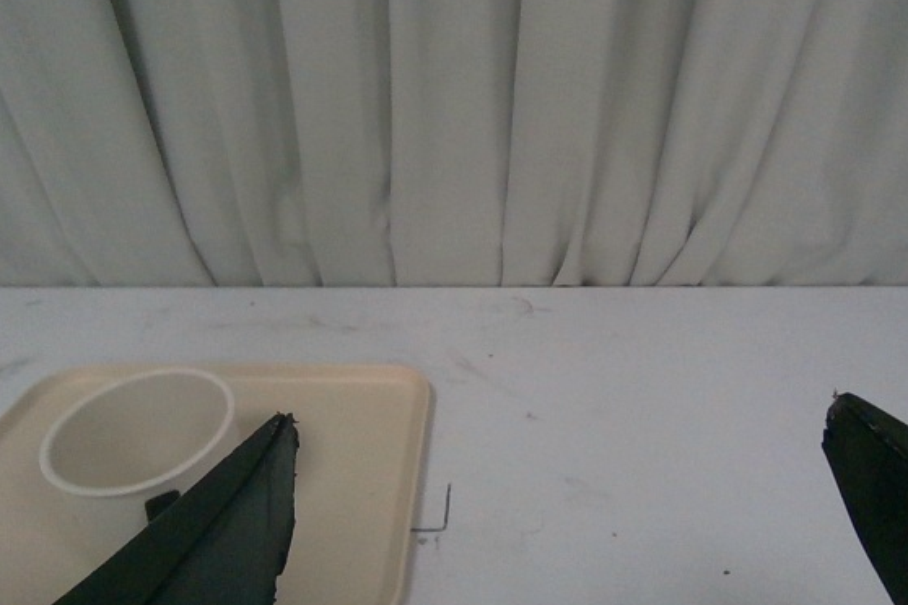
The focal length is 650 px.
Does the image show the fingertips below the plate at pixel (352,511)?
no

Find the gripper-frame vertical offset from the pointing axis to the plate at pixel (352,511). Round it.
down: 26 centimeters

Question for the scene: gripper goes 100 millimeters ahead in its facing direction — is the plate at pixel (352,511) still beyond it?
yes

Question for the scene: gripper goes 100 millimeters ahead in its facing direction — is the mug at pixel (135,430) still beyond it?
yes

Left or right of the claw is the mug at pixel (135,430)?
left

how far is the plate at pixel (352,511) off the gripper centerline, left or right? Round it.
left: 9 centimeters

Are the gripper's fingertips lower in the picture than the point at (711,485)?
no

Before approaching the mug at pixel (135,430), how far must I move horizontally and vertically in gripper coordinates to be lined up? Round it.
left: 22 centimeters, then down: 21 centimeters

